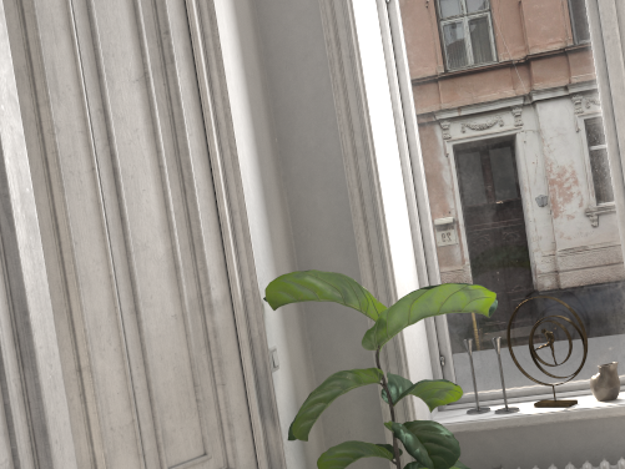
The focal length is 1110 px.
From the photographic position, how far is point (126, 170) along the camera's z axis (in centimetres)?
319

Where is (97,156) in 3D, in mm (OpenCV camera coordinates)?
(-595, -216, 3102)

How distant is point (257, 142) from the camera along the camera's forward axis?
153 inches

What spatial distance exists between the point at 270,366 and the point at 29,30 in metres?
1.26

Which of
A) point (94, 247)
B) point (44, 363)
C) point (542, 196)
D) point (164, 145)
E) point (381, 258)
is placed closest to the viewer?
point (44, 363)

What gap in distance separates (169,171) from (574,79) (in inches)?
71.5

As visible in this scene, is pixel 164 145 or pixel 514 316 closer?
pixel 164 145

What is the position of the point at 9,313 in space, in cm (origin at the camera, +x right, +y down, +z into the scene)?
(-61, 16, 226)

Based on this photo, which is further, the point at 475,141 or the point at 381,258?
the point at 475,141

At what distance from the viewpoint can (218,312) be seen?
3380 mm

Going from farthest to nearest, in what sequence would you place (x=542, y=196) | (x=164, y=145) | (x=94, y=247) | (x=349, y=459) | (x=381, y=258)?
(x=542, y=196), (x=381, y=258), (x=349, y=459), (x=164, y=145), (x=94, y=247)

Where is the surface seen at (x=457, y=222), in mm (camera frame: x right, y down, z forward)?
(587, -48, 4461)

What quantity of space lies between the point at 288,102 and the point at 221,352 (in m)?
1.13

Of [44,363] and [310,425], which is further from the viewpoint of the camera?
[310,425]

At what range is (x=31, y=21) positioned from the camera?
296 centimetres

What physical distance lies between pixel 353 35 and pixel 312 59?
0.18 meters

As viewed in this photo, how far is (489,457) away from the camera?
4.23m

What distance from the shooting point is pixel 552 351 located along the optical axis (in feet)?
13.7

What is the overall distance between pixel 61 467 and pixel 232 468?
1.09m

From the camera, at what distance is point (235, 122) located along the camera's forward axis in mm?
3686

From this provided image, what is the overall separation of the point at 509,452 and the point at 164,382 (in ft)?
5.29

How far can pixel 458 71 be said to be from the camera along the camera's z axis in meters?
4.43

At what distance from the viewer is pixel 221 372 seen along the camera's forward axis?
3354 mm
